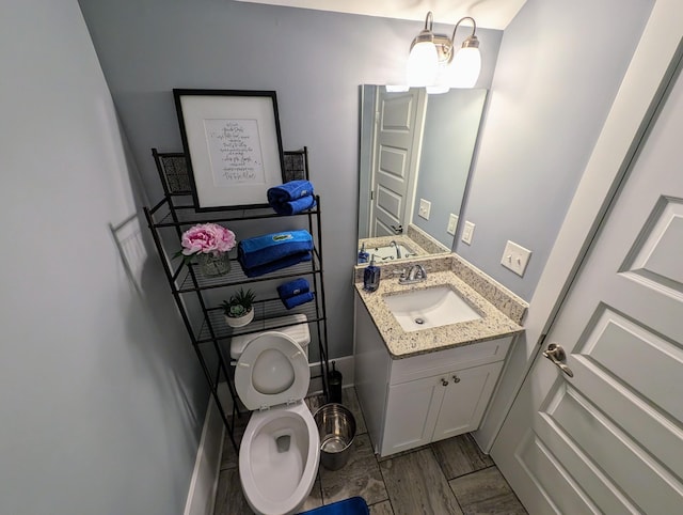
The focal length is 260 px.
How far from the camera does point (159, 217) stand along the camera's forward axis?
1.12 metres

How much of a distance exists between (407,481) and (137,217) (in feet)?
5.87

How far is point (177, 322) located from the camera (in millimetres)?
1240

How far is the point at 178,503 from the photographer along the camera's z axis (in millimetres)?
1003

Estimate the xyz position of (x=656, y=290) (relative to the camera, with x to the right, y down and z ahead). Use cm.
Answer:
(87, 9, 72)

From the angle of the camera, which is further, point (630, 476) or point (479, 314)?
point (479, 314)

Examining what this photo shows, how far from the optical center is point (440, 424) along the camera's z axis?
1.38 m

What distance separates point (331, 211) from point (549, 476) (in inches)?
59.8

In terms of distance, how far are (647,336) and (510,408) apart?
0.73m

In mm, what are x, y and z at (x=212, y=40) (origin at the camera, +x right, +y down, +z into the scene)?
(-457, -772, 925)

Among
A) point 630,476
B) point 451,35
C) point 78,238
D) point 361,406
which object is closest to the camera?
point 78,238

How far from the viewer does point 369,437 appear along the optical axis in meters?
1.56

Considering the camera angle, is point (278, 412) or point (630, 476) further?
point (278, 412)

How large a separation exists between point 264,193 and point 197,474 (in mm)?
1299

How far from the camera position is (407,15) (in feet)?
3.31

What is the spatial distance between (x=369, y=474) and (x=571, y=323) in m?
1.24

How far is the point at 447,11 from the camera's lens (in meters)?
1.00

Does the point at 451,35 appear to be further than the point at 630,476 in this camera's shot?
Yes

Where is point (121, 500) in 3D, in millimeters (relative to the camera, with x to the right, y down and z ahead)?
(-607, 669, 717)

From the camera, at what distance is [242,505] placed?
4.23 feet

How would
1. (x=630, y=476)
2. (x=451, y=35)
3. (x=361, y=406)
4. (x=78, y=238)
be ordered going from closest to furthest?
(x=78, y=238), (x=630, y=476), (x=451, y=35), (x=361, y=406)

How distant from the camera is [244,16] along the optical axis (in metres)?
0.92

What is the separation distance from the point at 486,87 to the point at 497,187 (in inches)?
18.0
